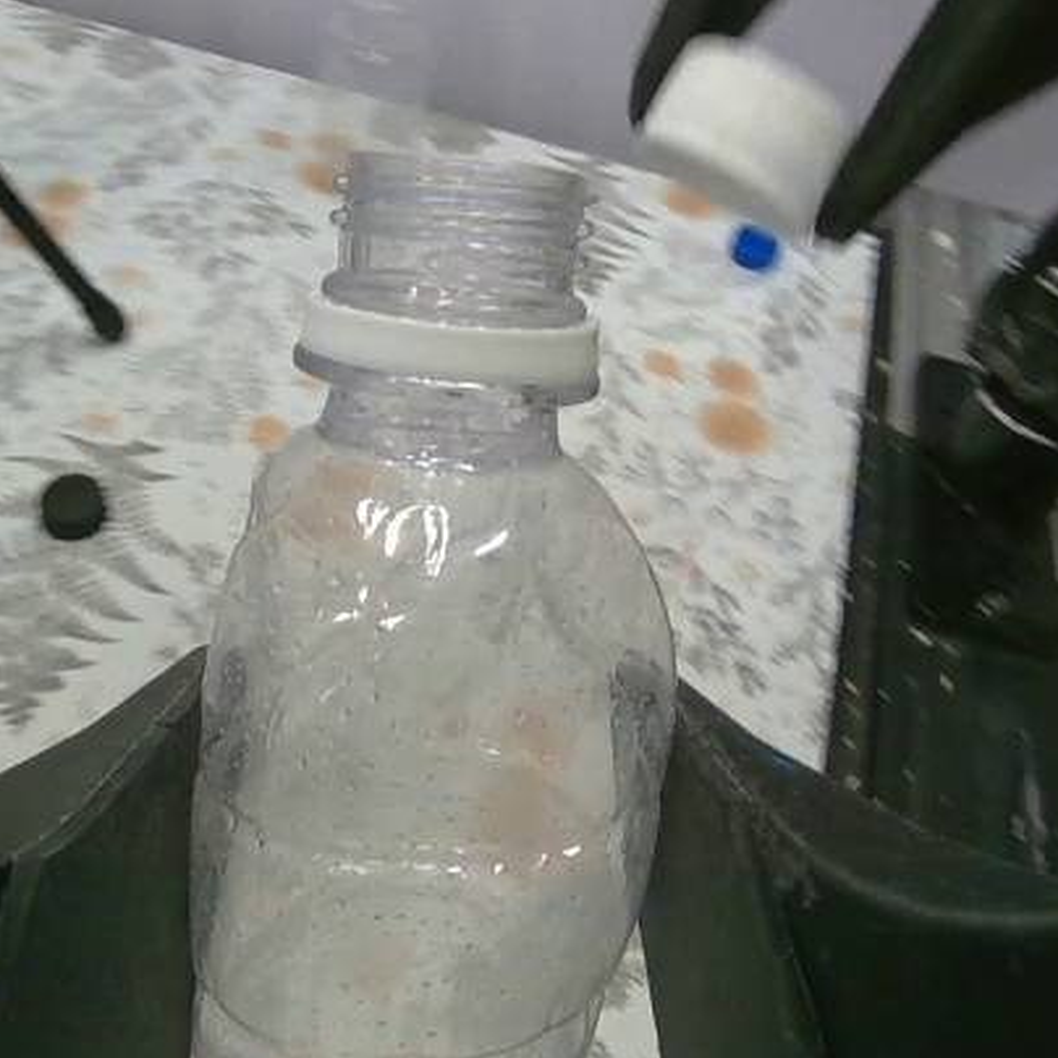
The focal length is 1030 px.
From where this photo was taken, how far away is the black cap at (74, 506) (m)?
Close to 0.441 m.
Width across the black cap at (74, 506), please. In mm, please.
I'd estimate 28 mm.
